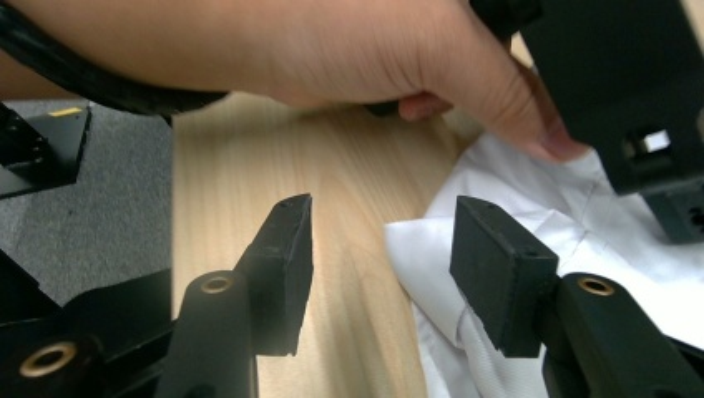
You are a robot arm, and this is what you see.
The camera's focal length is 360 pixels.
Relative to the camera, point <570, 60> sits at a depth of 9 centimetres.
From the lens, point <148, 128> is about 109 centimetres away.
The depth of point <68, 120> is 111 centimetres.
